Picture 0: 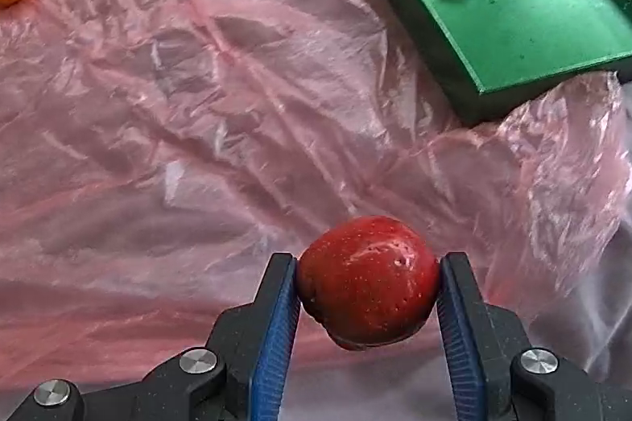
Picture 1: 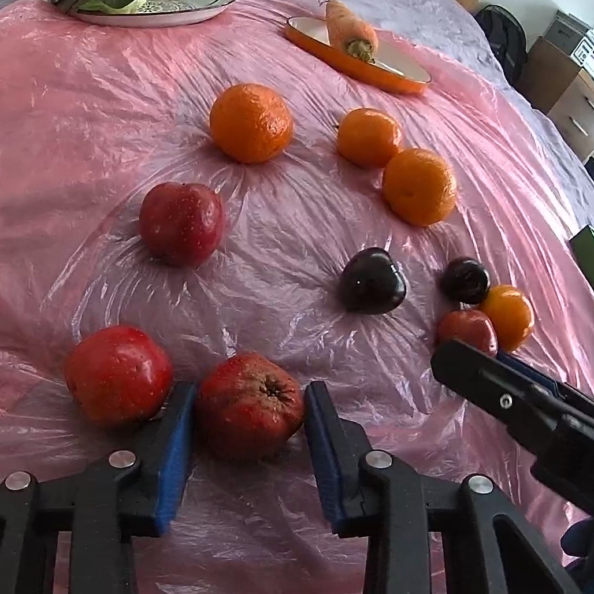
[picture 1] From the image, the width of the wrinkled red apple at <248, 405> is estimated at 31 millimeters.
